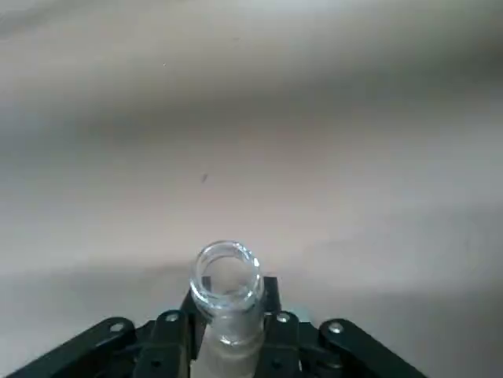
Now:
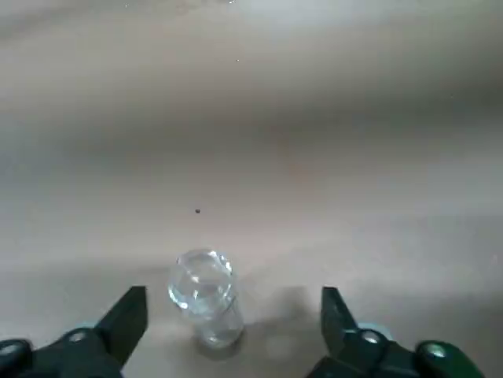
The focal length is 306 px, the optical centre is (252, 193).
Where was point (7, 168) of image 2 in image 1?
[27, 143]
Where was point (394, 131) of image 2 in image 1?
[392, 95]
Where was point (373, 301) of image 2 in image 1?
[373, 246]
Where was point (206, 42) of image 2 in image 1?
[209, 21]
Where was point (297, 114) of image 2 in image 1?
[298, 83]
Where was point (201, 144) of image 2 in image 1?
[207, 114]
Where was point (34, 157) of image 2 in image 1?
[51, 132]
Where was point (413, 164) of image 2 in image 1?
[411, 123]
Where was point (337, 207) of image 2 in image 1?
[338, 165]
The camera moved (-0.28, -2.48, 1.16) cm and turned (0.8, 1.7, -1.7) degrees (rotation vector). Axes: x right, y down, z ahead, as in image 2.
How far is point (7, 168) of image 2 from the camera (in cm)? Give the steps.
Match in image 1: (27, 143)
Lens distortion: small
With the camera's turn undone = (27, 143) rotated by (-0.8, -1.7, 1.7) degrees = (15, 139)
Parallax in y = 139 − 168 = -29 px
Pixels from centre = 139 − 193 = -54 px
Depth = (focal length × move down − pixels from centre × move ahead) ÷ parallax = (306 × (-2.48) − (-54) × 1.16) ÷ (-29) = (-758.88 − (-62.64)) ÷ (-29) = -696.24 ÷ (-29) = 24.0 cm
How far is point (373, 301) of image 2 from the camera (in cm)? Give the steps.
Match in image 1: (373, 246)
Lens distortion: small
With the camera's turn undone = (373, 246) rotated by (-0.8, -1.7, 1.7) degrees = (361, 253)
Parallax in y = 253 − 301 = -48 px
Pixels from centre = 253 − 193 = 60 px
Depth = (focal length × move down − pixels from centre × move ahead) ÷ parallax = (306 × (-2.48) − 60 × 1.16) ÷ (-48) = (-758.88 − 69.6) ÷ (-48) = -828.48 ÷ (-48) = 17.3 cm
